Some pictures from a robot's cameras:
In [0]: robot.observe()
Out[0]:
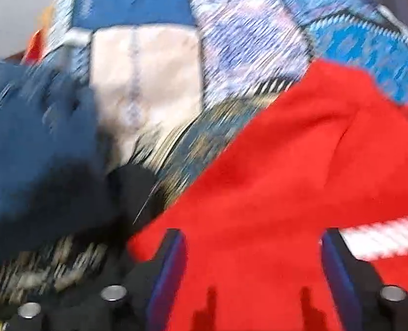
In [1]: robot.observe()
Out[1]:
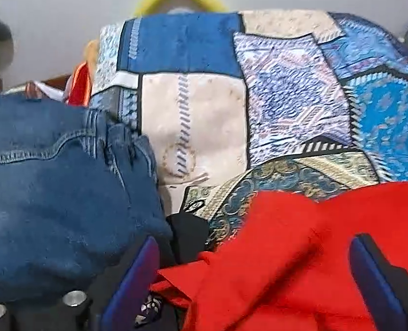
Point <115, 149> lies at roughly 10.9 inches from the camera.
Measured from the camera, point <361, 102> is 15.7 inches away.
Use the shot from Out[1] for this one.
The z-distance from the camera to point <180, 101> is 17.0 inches.
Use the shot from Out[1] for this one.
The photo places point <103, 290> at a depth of 3.2 inches.
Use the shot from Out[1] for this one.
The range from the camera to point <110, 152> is 10.6 inches.
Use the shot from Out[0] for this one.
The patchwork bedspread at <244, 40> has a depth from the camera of 17.7 inches.
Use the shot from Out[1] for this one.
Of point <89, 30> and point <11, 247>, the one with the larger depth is point <89, 30>.
